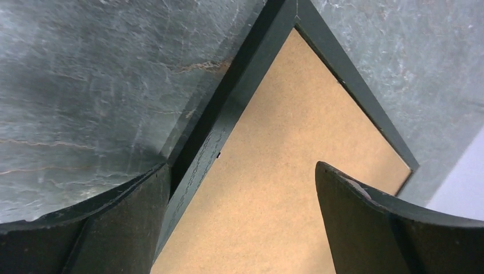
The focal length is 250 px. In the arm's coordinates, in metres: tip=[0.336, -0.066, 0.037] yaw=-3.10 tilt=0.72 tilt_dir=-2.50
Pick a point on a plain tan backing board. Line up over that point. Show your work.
Plain tan backing board: pixel (249, 229)
Spot straight below the gripper: (220, 150)
Offset right in the image ≈ 0.027 m
Offset up in the image ≈ -0.098 m
Image right, in the arm's axes = (cos(yaw), sin(yaw)) = (cos(-3.10), sin(-3.10)) = (-0.999, -0.042)
Image up, in the arm's axes = (-sin(yaw), cos(yaw)) = (0.042, -0.999)
Move = offset right × image right + offset up × image up = 0.027 × (-0.999, -0.042) + (-0.098) × (0.042, -0.999) = (-0.031, 0.097) m
Goal = tip + move = (0.336, -0.066) + (-0.031, 0.097) = (0.305, 0.031) m
Distance to move = √((-0.031)² + 0.097²) = 0.102 m
Lined up already (within 0.02 m)? 0.102 ≥ 0.02, so no
